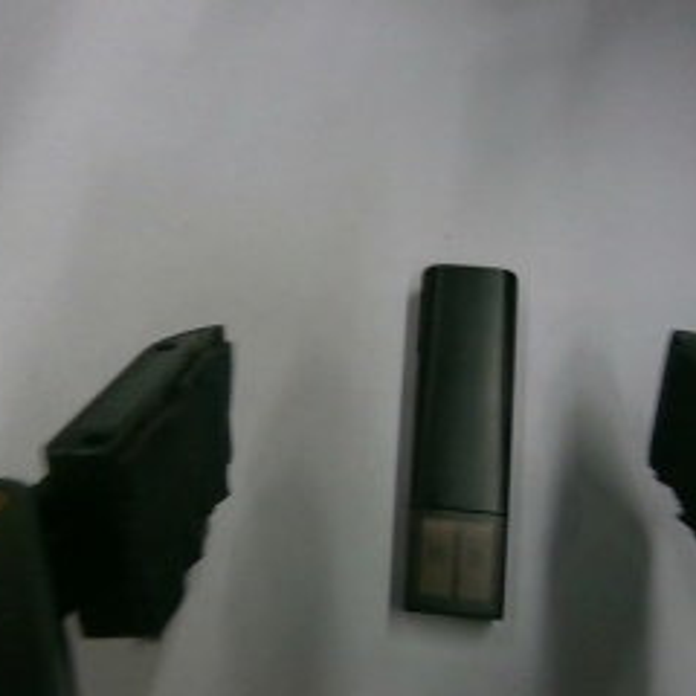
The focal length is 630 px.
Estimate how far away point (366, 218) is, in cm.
13.4
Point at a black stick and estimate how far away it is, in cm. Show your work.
Pixel: (462, 436)
Opposite edges: (452, 612), (469, 267)
Apparent size = sqrt((469 - 452)^2 + (612 - 267)^2) = 345 px
True size ≈ 5.9 cm
Distance = focal length * true size / apparent size = 630 * 5.9 / 345 = 10.8 cm
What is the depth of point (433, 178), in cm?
13.9
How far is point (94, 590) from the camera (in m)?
0.067
